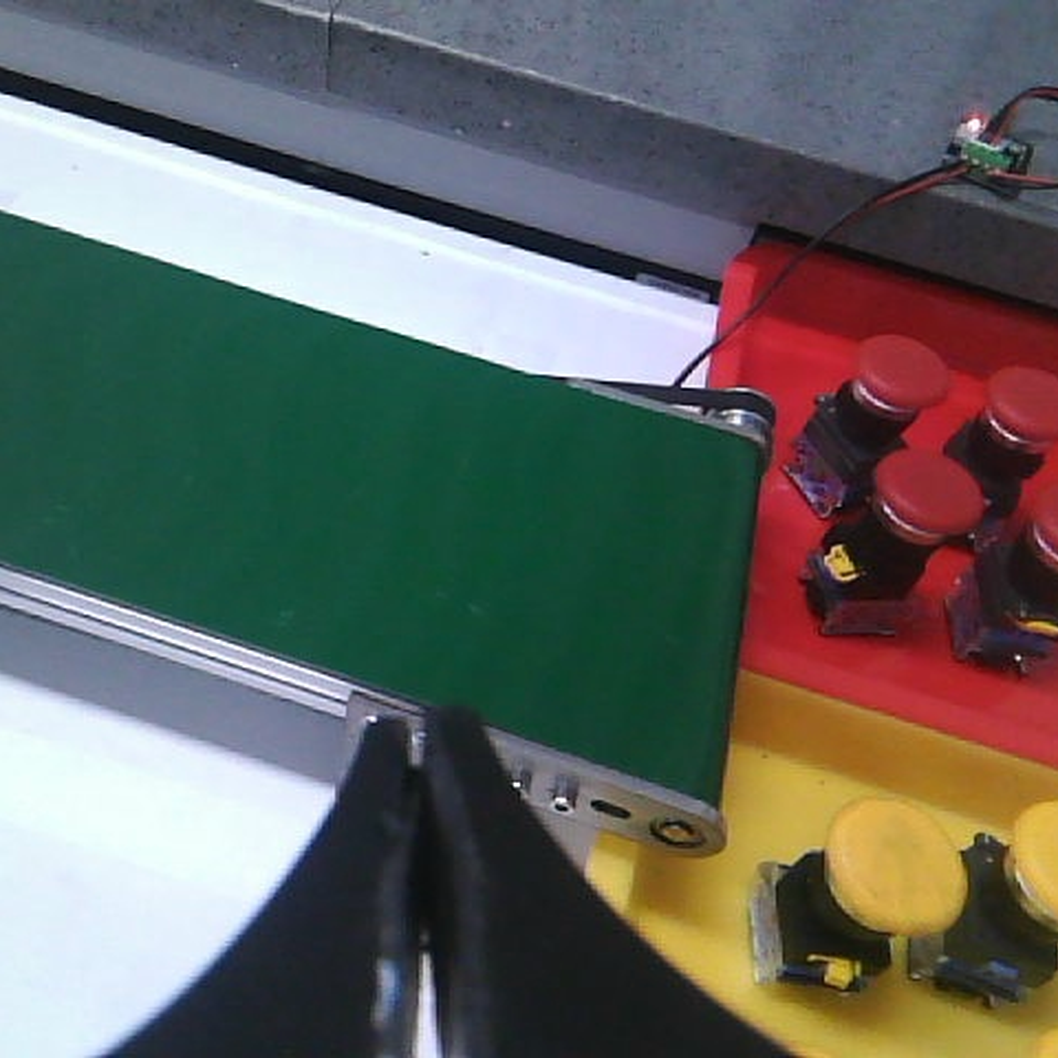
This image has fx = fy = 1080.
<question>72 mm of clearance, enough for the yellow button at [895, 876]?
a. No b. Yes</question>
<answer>b</answer>
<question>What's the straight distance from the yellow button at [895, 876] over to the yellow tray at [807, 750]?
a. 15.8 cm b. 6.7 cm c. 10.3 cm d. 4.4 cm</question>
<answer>c</answer>
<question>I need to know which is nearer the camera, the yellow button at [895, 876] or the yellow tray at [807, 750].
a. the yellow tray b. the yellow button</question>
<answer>b</answer>
